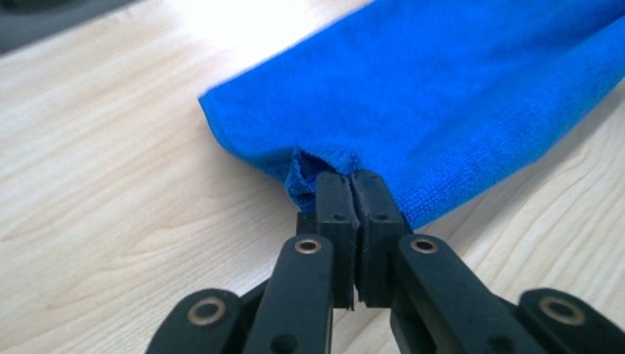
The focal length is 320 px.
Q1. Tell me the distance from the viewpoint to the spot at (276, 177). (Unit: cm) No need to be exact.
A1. Roughly 18 centimetres

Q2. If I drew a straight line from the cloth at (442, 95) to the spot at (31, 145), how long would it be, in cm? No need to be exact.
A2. Roughly 28 centimetres

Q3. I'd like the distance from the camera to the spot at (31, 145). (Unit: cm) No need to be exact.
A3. Roughly 22 centimetres

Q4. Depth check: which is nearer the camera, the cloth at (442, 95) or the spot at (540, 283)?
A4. The spot at (540, 283)

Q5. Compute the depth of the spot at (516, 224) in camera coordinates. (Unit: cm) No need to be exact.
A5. Roughly 18 centimetres

